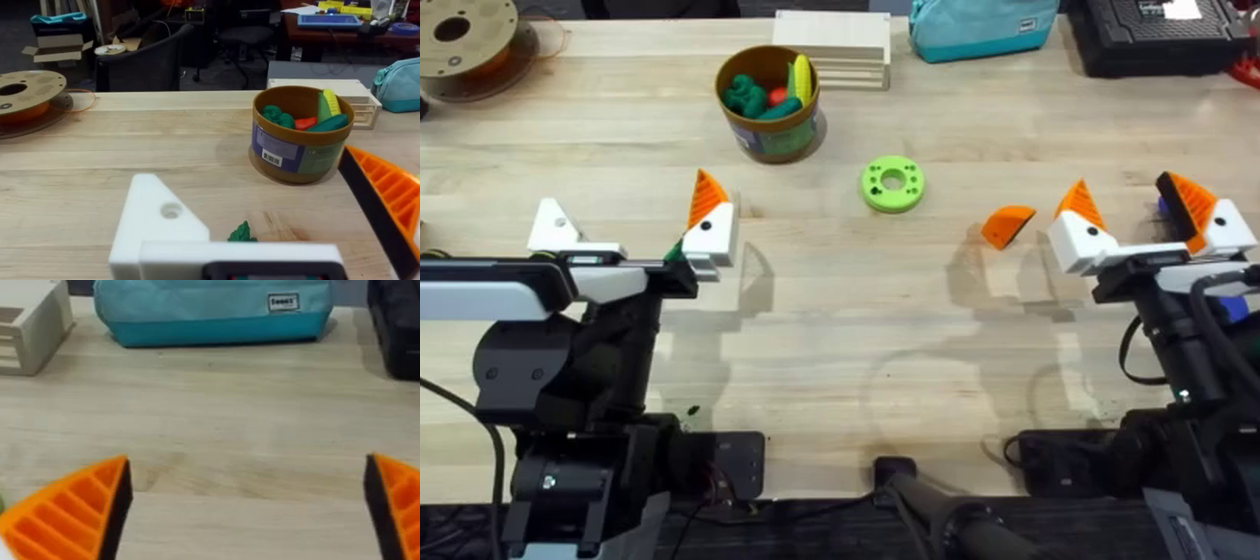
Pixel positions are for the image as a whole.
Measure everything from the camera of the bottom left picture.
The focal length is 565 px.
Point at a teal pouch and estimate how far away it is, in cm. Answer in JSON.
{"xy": [209, 283], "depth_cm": 54.7}
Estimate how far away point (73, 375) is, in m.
0.526
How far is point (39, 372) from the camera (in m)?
0.531
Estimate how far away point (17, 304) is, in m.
0.524
